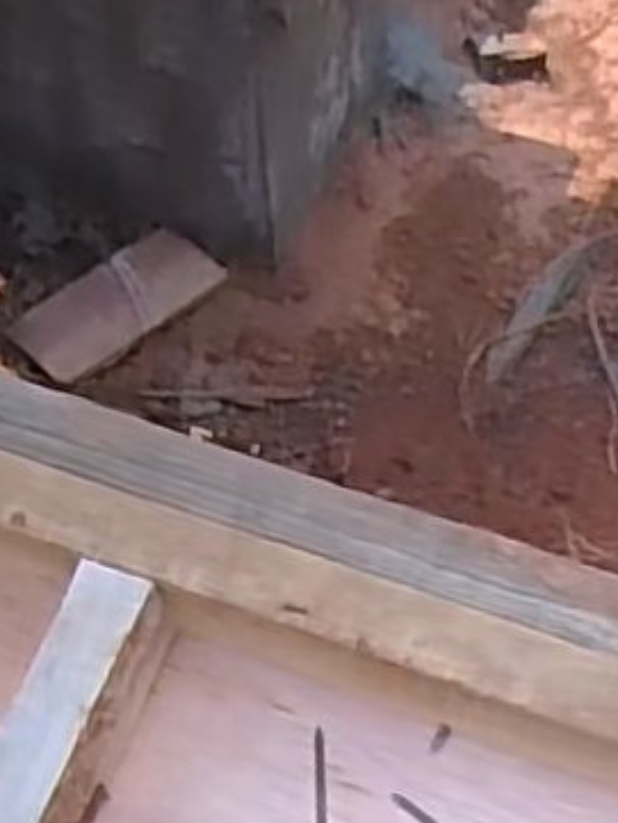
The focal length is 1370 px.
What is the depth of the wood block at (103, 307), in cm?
115.3
